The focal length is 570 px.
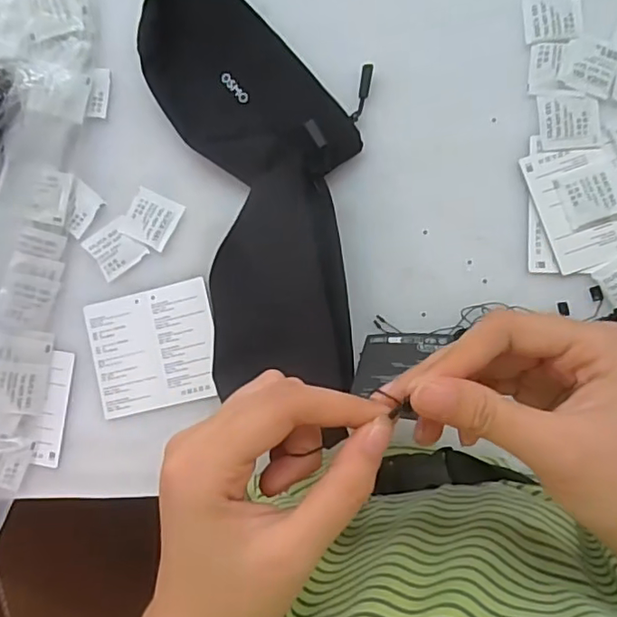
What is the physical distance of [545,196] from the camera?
410mm

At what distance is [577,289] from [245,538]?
0.311 meters

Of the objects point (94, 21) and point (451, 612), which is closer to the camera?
point (451, 612)

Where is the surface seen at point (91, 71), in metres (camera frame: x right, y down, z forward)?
(-0.167, -0.183, 0.442)

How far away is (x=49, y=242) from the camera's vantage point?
438 millimetres

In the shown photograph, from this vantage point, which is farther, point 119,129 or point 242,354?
point 119,129

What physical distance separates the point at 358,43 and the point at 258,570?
373 millimetres

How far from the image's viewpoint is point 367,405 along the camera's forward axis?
21.3 cm

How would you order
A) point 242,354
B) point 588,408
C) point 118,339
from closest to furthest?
point 588,408
point 242,354
point 118,339

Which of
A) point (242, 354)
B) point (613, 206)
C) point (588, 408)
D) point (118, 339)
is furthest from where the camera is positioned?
point (118, 339)

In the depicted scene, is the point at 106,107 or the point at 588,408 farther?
the point at 106,107

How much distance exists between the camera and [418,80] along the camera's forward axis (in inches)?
16.66

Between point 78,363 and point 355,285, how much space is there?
8.85 inches

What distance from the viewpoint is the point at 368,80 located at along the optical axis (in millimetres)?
425

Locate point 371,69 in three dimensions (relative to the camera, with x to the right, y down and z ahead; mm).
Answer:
(46, -177, 423)

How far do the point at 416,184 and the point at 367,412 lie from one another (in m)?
0.252

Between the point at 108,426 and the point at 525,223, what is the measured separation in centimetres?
34.9

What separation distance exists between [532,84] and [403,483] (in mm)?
295

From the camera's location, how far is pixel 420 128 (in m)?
0.421

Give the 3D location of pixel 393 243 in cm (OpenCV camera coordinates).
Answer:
(6.2, -4.8, 42.1)

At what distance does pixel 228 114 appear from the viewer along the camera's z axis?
0.425m

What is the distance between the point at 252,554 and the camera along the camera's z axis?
0.198 meters

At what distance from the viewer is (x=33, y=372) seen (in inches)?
17.40
